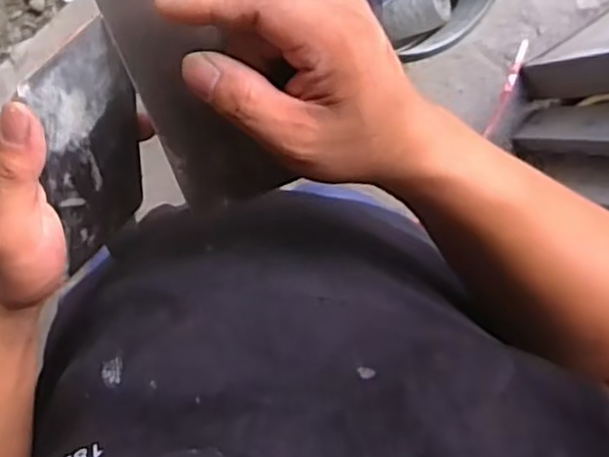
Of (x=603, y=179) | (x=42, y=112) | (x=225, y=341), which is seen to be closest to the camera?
(x=42, y=112)

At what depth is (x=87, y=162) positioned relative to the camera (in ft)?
1.100

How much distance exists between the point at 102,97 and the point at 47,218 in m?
0.065

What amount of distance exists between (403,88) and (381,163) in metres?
0.034

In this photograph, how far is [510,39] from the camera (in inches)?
57.29

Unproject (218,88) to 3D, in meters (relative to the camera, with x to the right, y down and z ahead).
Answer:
(-0.038, -0.060, 0.299)

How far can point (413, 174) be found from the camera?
0.331m

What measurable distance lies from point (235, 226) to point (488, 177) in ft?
0.457

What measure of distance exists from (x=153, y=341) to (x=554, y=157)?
3.725ft

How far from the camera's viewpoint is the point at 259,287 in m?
0.345

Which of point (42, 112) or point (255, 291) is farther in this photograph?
point (255, 291)

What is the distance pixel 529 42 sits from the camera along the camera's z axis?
57.54 inches

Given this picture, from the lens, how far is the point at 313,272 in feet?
1.186

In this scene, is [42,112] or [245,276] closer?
[42,112]

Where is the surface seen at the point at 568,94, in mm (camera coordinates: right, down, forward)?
(465, -242, 1373)

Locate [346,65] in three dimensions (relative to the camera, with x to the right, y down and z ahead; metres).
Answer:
(0.015, -0.065, 0.287)

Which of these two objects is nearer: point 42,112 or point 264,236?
point 42,112

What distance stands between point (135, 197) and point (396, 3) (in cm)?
81.4

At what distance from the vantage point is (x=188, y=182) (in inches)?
13.43

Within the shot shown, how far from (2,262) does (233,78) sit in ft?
0.426

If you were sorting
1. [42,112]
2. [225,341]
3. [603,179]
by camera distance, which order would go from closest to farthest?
[42,112]
[225,341]
[603,179]

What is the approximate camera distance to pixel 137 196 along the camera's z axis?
39.8 centimetres

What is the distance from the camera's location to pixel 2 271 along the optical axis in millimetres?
296
